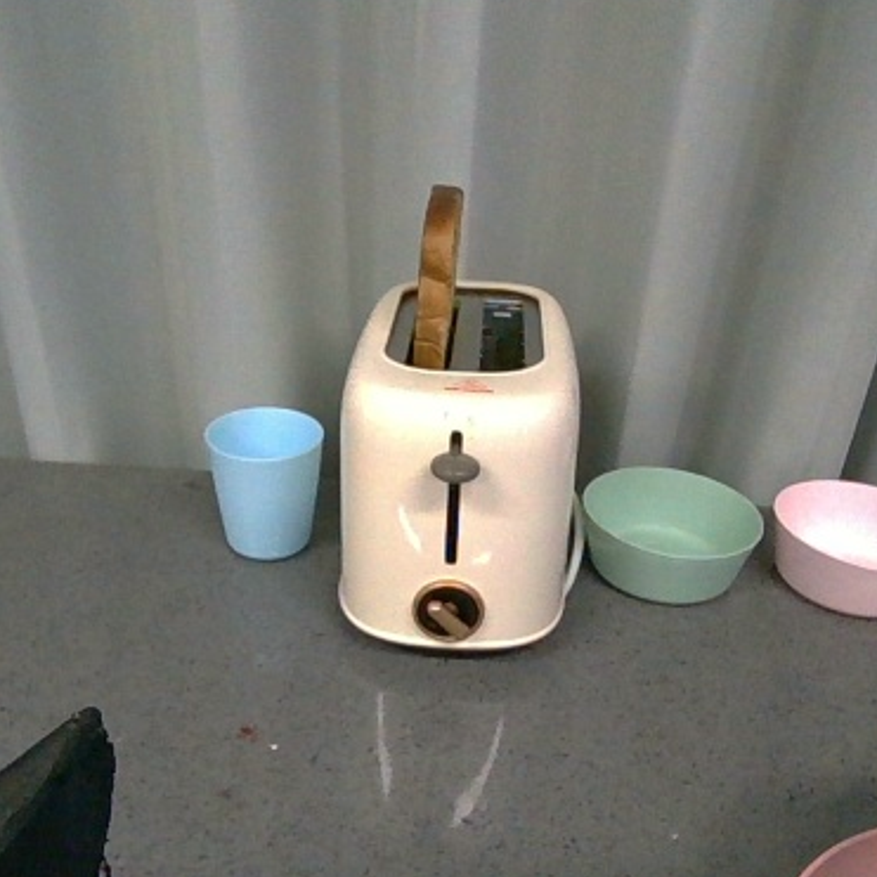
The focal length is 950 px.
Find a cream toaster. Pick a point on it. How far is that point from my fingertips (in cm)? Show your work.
Where the fingertips would meet: pixel (495, 745), depth ≈ 10.2 cm
Cream toaster: pixel (457, 438), depth ≈ 47.6 cm
Forward = object depth − fingertip depth = 47.6 − 10.2 = 37.4 cm
Right of the fingertips ≈ 1.4 cm
Down from the fingertips ≈ -7.5 cm
Total distance = √(forward² + right² + down²) = √(37.4² + 1.4² + (-7.5)²) = 38.2 cm
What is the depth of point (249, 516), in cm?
62.6
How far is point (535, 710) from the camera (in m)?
0.529
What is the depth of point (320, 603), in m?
0.611
